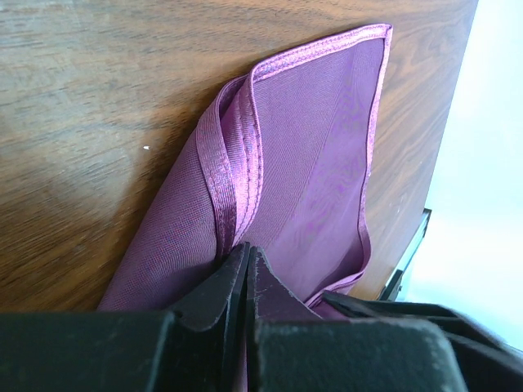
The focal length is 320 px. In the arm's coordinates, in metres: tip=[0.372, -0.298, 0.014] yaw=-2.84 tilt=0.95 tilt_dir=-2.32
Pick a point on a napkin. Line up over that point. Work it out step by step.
Napkin: at (314, 156)
Going straight down, the gripper lands at: (241, 247)
Offset right in the image ≈ 0.060 m
Offset up in the image ≈ 0.032 m
Image right, in the arm's axes = (cos(yaw), sin(yaw)) = (cos(-2.84), sin(-2.84)) = (-0.955, -0.297)
Image up, in the arm's axes = (-sin(yaw), cos(yaw)) = (0.297, -0.955)
Move = offset right × image right + offset up × image up = 0.060 × (-0.955, -0.297) + 0.032 × (0.297, -0.955) = (-0.048, -0.048) m
Goal = tip + move = (0.372, -0.298) + (-0.048, -0.048) = (0.324, -0.346) m
Distance to move = √((-0.048)² + (-0.048)²) = 0.068 m
Lined up to begin with (within 0.02 m)? 0.068 ≥ 0.02, so no
